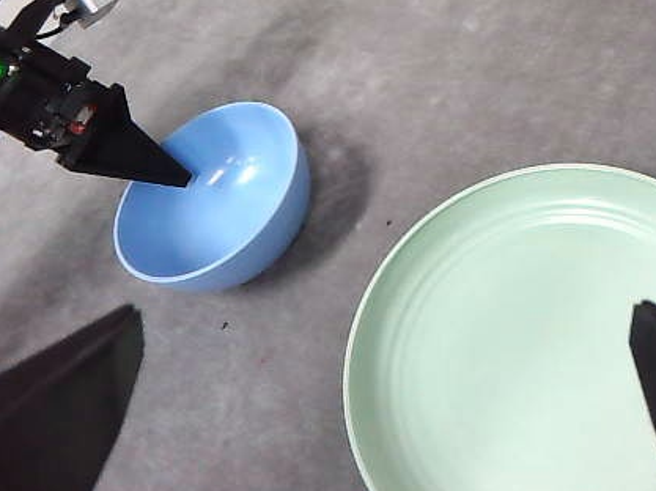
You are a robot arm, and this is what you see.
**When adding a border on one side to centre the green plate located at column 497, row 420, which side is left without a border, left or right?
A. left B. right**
A

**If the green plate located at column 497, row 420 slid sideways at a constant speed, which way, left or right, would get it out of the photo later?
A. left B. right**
A

